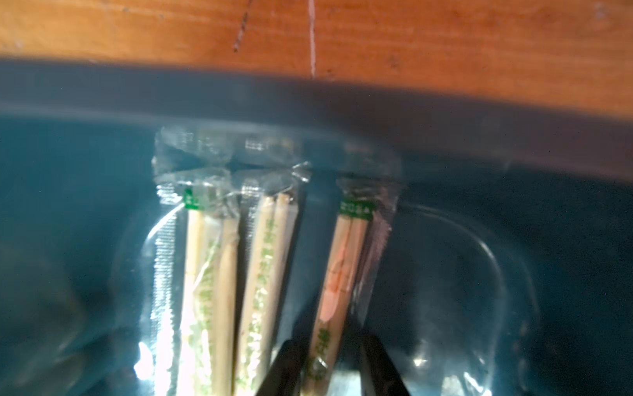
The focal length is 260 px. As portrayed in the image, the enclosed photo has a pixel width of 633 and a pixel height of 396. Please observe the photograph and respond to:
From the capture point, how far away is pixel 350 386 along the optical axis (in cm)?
9.6

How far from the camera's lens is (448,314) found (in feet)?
0.305

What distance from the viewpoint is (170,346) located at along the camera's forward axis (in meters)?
0.101

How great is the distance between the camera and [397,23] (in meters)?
0.086

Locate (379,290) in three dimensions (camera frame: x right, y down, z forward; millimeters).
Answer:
(23, 31, 94)

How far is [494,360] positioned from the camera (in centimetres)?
9.2

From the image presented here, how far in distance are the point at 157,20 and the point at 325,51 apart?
59 millimetres

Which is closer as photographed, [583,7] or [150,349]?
[583,7]

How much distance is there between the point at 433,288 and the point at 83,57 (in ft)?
0.483

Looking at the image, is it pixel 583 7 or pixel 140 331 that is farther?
pixel 140 331

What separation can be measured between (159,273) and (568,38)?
0.524 ft

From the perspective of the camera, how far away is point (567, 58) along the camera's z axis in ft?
0.268

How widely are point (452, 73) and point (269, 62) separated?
0.204 feet

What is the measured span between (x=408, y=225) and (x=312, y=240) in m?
0.035

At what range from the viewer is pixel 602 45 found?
3.15 inches

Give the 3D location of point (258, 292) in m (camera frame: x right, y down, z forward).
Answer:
(-0.020, 0.031, 0.093)

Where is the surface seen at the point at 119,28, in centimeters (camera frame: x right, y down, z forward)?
(-6.8, -5.5, 9.6)

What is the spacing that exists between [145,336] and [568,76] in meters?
0.173

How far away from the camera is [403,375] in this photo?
95 millimetres

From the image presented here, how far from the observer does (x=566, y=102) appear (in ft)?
0.272
